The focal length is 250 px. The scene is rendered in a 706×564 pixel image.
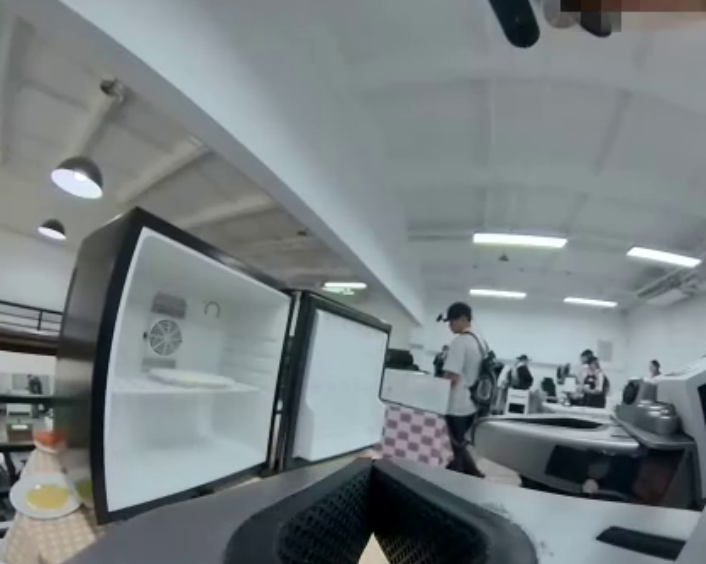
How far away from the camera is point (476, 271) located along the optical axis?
5.283 m

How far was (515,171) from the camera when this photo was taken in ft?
9.433

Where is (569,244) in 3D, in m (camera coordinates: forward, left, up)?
(3.710, -3.733, 0.807)

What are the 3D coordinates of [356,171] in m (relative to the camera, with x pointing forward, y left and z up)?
(2.646, -0.030, 1.148)

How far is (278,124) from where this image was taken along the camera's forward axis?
63.10 inches

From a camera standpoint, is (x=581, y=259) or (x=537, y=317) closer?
(x=581, y=259)

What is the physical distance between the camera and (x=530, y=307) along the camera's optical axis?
498.5cm

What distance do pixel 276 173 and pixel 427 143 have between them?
2.048 m

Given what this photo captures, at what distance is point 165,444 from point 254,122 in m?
1.650

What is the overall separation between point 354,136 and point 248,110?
1427 millimetres

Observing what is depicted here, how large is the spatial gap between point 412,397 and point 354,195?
200.6 cm

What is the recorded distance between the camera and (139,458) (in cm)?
35.4

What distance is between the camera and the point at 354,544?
0.069m

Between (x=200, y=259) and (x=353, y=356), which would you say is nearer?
(x=200, y=259)

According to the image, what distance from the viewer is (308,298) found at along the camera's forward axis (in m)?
0.627

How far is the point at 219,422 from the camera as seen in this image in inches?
23.17

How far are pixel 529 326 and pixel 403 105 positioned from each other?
489.8 centimetres

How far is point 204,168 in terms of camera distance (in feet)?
11.323

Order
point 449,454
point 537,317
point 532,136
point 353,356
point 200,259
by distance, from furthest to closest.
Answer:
point 537,317 > point 532,136 > point 449,454 > point 353,356 > point 200,259

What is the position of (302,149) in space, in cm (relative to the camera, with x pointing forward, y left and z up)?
(185.6, 37.5, 98.9)

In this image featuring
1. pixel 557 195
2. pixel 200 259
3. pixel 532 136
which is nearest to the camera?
pixel 200 259

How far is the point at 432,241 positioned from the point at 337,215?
2705 mm

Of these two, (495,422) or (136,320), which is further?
(136,320)
